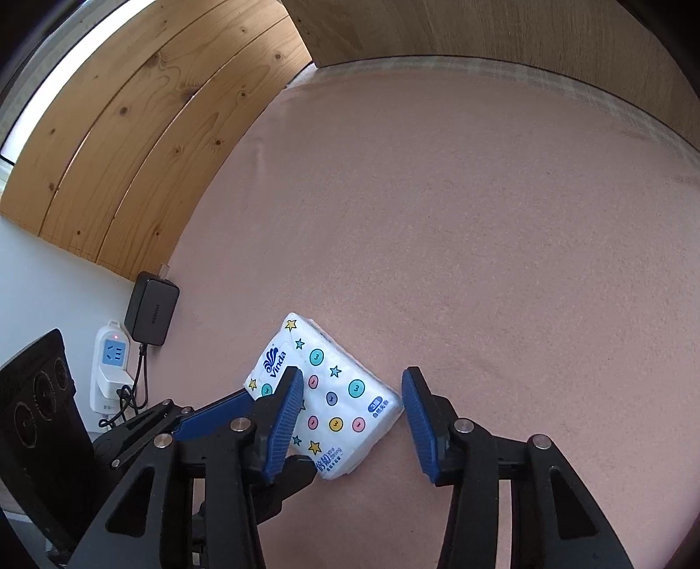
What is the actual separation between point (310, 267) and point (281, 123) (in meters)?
0.20

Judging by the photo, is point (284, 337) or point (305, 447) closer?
point (305, 447)

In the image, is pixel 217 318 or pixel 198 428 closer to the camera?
pixel 198 428

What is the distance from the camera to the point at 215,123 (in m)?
0.24

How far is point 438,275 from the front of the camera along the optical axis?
0.449 feet

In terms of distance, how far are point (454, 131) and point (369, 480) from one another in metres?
0.23

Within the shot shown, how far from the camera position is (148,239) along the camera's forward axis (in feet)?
0.78

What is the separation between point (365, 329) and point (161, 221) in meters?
0.27

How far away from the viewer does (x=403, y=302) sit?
141mm

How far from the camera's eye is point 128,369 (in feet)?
0.87

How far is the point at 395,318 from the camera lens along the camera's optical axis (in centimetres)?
14.1

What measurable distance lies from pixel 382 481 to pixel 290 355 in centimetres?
8.3

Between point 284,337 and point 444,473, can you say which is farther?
point 284,337

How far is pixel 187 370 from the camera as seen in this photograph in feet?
0.67

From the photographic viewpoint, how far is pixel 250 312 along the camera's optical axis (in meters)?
0.18

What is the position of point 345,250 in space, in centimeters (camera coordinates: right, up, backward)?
(-0.4, 3.3, -16.5)

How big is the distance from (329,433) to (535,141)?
21.8 centimetres

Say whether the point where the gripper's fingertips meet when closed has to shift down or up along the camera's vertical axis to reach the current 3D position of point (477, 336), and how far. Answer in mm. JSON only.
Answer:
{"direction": "up", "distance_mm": 20}

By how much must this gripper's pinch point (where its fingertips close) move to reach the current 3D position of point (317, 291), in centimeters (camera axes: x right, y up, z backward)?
(-2.2, 4.4, -3.6)

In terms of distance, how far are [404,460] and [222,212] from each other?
258mm

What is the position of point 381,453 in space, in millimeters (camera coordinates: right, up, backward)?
(16, -78, -125)

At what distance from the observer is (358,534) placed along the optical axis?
0.376ft

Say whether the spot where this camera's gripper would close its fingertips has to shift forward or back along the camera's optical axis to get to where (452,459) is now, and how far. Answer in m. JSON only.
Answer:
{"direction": "back", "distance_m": 0.064}

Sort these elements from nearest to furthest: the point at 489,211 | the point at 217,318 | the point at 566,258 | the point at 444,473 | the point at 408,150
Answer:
the point at 444,473 < the point at 566,258 < the point at 489,211 < the point at 408,150 < the point at 217,318

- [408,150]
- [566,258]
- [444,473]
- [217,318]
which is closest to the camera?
[444,473]

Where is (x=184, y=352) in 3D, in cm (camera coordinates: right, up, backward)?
(-15.2, -4.5, -21.1)

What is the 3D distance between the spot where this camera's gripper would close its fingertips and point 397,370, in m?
0.02
